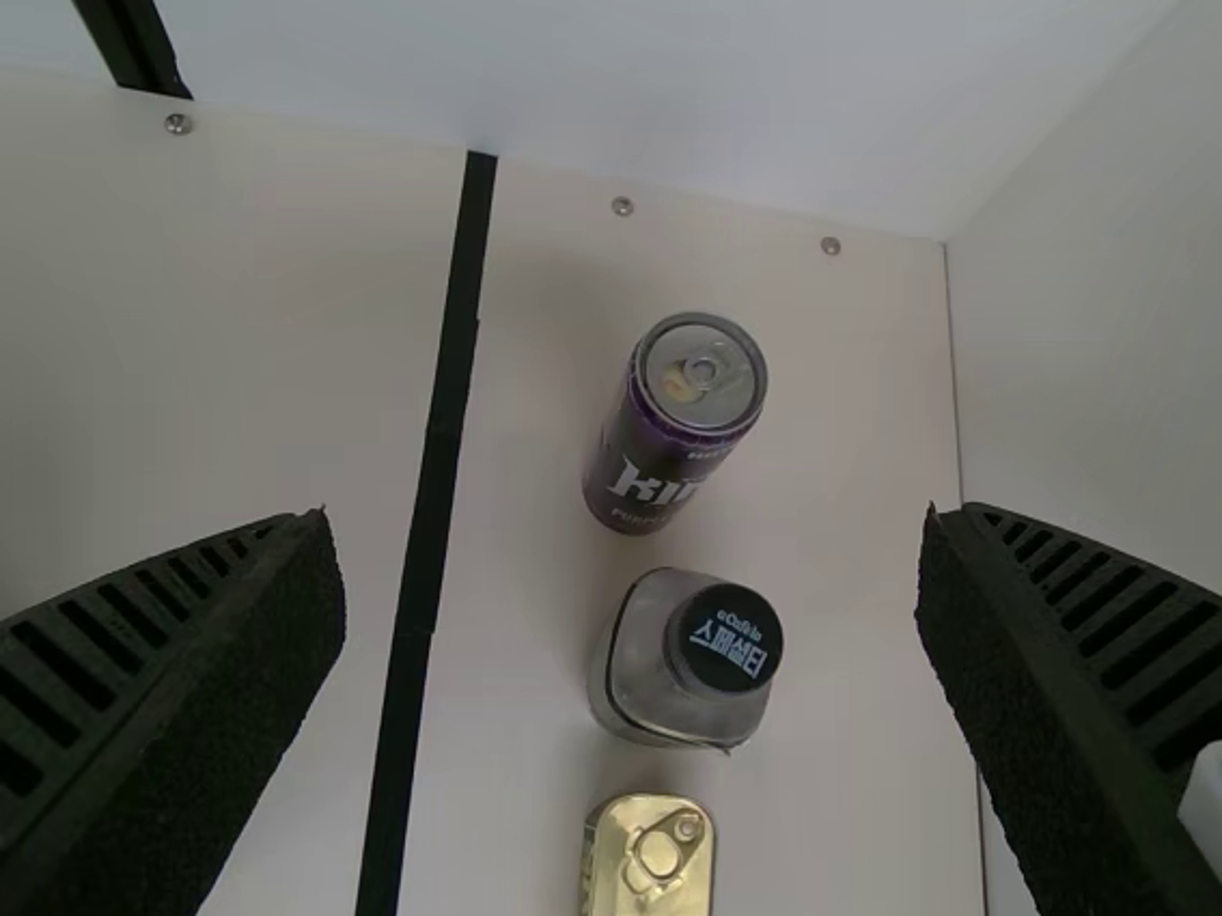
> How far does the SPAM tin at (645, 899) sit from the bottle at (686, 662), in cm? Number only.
14.9
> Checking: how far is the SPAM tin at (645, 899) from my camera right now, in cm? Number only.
37.0
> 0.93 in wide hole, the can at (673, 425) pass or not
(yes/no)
no
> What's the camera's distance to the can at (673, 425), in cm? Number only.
33.2
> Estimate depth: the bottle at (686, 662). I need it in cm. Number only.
28.7
